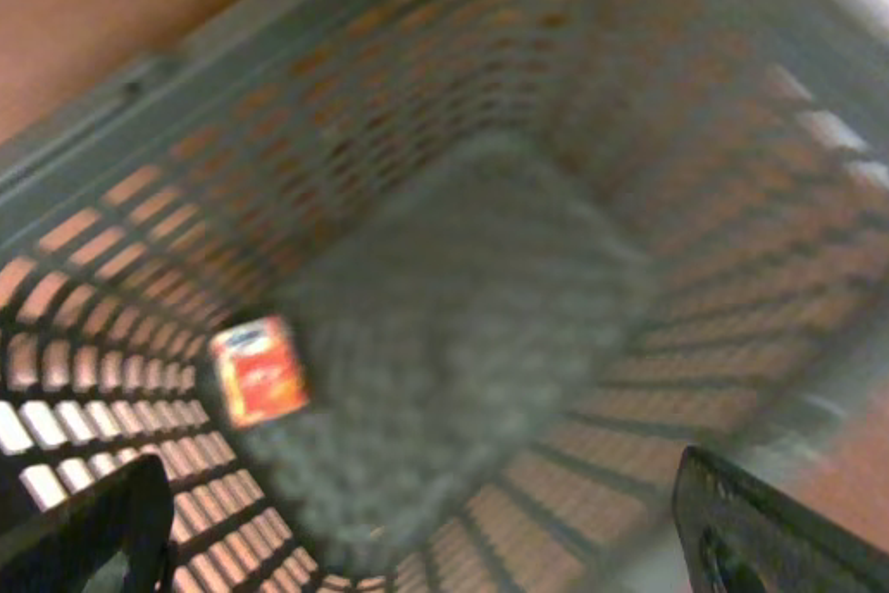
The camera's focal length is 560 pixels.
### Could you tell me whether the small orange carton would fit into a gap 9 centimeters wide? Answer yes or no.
Yes.

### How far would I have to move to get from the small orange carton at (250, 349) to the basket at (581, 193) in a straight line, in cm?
30.0

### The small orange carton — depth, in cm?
42.9

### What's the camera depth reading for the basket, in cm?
48.0

